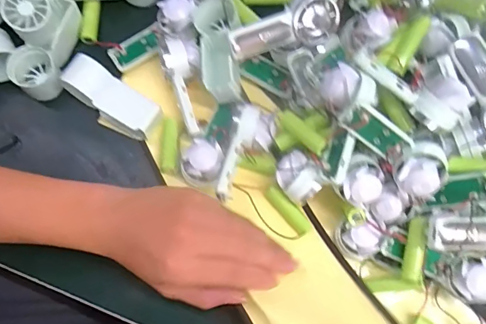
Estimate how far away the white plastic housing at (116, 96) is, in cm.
38.1
